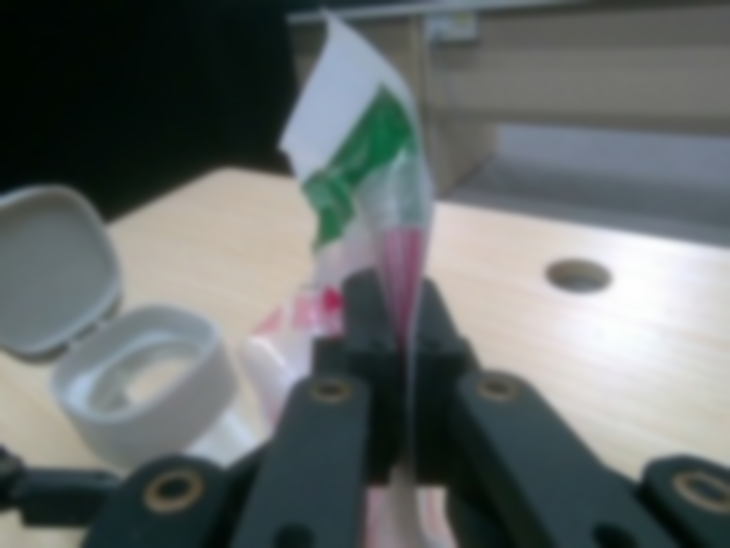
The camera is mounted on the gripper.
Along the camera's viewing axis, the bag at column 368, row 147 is 11cm out.
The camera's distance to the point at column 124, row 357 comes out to 26cm.
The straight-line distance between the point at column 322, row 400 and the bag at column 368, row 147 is 6cm.
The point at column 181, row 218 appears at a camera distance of 62cm.
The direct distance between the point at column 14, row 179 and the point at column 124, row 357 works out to 72cm.
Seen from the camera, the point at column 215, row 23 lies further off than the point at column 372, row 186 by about 102cm.
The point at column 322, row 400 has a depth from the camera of 7cm.
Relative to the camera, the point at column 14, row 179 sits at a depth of 79cm.
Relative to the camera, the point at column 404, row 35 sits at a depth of 174cm.
